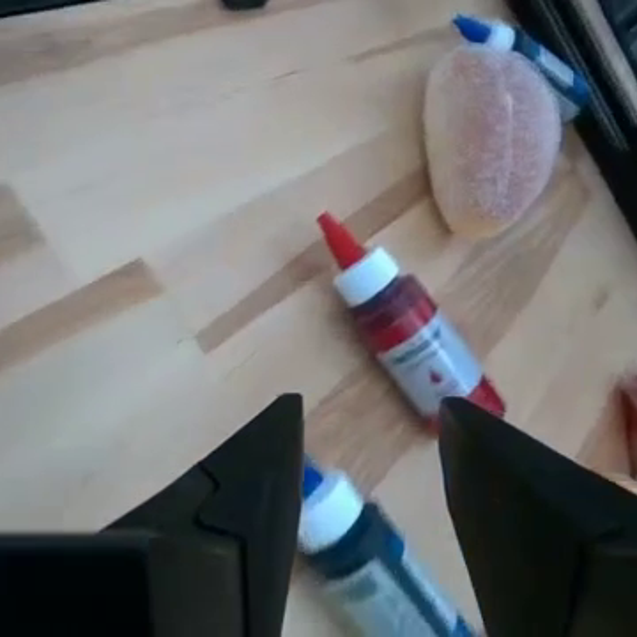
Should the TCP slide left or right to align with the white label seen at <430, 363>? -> right
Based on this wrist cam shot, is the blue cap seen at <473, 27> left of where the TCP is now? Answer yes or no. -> no
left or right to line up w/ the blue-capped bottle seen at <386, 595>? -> right
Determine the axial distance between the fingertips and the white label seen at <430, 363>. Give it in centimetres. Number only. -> 13
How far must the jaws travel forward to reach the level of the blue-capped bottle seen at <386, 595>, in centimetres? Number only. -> 6
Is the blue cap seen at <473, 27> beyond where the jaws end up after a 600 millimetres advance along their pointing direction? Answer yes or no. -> no
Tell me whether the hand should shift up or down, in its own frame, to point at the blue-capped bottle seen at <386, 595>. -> down
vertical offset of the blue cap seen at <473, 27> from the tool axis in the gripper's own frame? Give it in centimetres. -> 10 up
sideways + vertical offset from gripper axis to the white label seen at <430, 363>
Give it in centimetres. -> 4 to the right, 5 down
